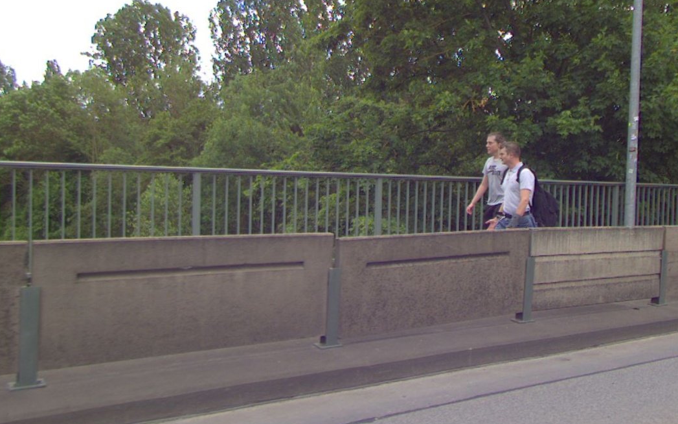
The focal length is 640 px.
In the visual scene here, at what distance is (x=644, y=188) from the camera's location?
11917 millimetres

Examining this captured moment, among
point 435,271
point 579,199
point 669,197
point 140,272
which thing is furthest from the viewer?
point 669,197

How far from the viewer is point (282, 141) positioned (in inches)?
1299

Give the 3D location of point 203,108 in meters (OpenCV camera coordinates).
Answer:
(-9.09, -6.63, 42.06)

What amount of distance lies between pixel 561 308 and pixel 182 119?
3809 cm

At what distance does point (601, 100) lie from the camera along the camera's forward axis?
11.7 metres

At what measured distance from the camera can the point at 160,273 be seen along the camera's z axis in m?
4.17

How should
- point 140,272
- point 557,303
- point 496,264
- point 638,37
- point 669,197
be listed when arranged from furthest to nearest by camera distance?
point 669,197
point 638,37
point 557,303
point 496,264
point 140,272

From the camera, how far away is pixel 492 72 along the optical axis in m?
11.7

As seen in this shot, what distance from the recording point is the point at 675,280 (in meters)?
7.37

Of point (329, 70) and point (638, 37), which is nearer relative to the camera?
point (638, 37)

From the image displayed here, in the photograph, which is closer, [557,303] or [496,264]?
[496,264]

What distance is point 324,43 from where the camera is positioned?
46.5 feet

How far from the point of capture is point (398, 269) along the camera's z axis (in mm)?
5259

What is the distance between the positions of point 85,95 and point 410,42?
52655mm

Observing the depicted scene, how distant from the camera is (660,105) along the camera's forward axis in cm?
1081

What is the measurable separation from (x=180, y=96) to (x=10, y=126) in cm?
3126

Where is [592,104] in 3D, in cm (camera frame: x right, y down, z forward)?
(454, -186, 1146)

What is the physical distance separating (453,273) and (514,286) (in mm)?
782

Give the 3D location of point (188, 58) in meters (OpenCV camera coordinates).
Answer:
(-11.65, -11.44, 48.67)

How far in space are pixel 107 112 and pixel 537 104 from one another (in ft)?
180

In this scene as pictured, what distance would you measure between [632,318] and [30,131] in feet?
230

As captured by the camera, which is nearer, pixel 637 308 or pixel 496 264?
pixel 496 264
